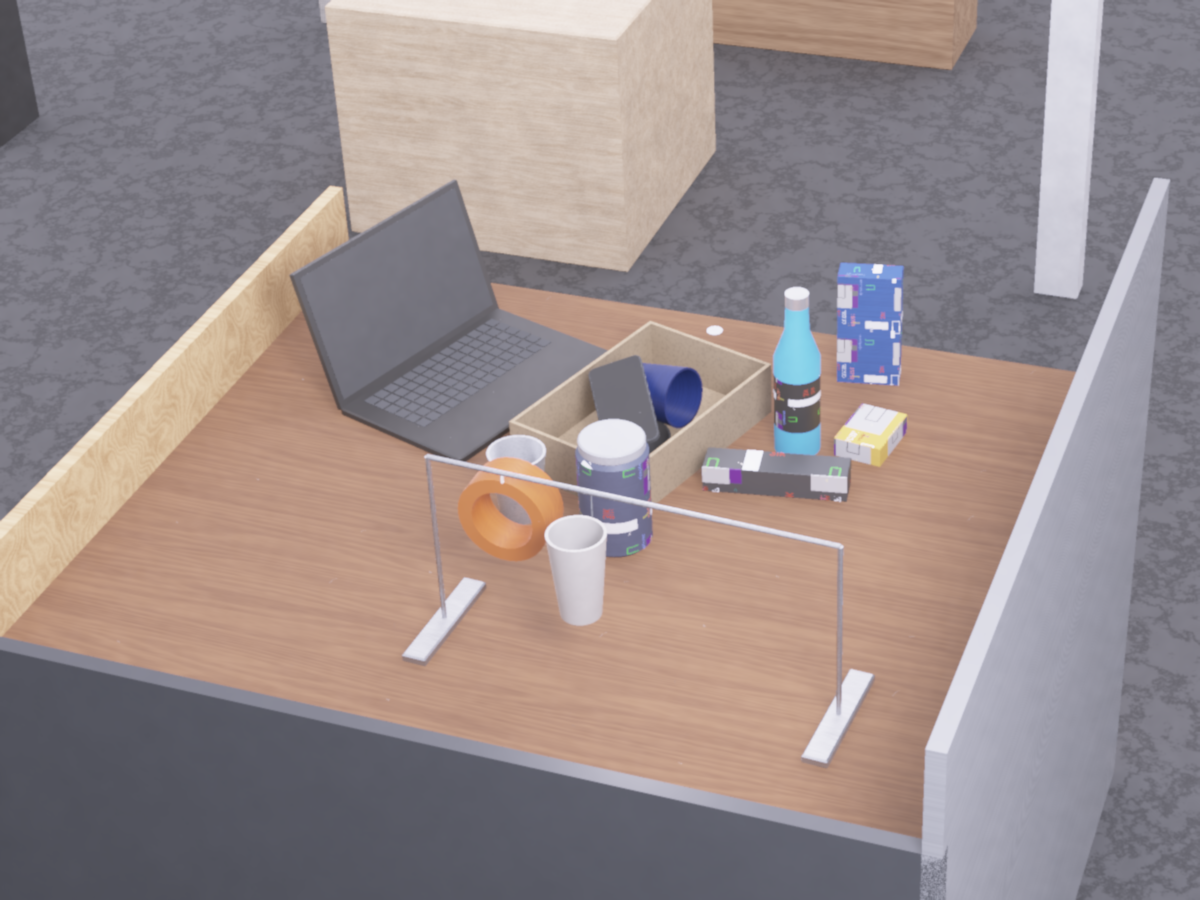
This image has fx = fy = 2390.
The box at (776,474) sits 3.0 metres from the camera.
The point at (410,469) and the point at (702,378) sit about 0.4 metres from each other.
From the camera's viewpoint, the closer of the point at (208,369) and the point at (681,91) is the point at (208,369).
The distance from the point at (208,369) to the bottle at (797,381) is 0.8 metres.
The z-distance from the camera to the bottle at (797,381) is 3.0 metres.
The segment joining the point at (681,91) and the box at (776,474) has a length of 2.2 metres.
